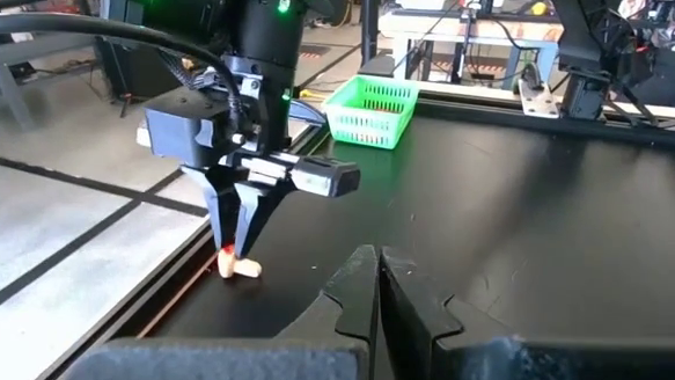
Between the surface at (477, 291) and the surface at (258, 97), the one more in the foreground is the surface at (258, 97).
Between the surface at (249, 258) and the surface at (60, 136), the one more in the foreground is the surface at (249, 258).
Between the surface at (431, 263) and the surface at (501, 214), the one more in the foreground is the surface at (431, 263).
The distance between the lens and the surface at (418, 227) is 0.370 metres.
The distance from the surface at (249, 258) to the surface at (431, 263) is 0.161 metres.
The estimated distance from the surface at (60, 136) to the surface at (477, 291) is 3.134 metres.
